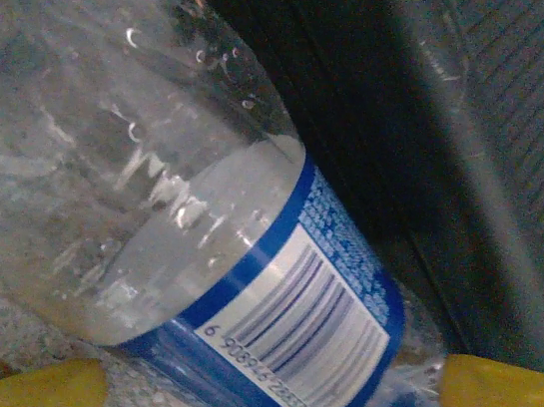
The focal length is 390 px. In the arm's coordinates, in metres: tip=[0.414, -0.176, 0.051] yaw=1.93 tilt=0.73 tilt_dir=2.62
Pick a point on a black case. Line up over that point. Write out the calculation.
Black case: at (479, 141)
Spot straight below the gripper: (269, 378)
Error right in the image ≈ 0.025 m
Error up in the image ≈ 0.053 m
Image right, in the arm's axes = (cos(yaw), sin(yaw)) = (cos(1.93), sin(1.93)) = (-0.352, 0.936)
Image up, in the arm's axes = (-sin(yaw), cos(yaw)) = (-0.936, -0.352)
Move = error right * image right + error up * image up = 0.025 * (-0.352, 0.936) + 0.053 * (-0.936, -0.352) = (-0.058, 0.005) m
Goal = tip + move = (0.414, -0.176) + (-0.058, 0.005) = (0.356, -0.171) m
Distance to move = sqrt((-0.058)^2 + 0.005^2) = 0.058 m
Lined up before moving (within 0.02 m)? 0.058 >= 0.02, so no
